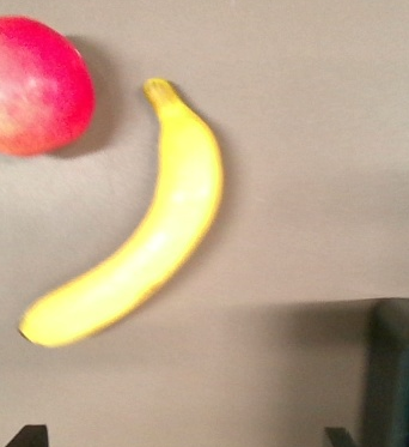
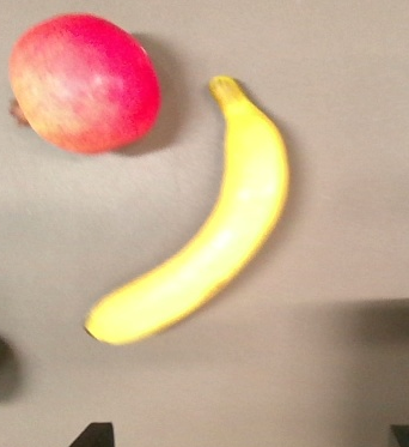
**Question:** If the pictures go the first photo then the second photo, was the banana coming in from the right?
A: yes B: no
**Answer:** B

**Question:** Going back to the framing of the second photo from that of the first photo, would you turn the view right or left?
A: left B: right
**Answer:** A

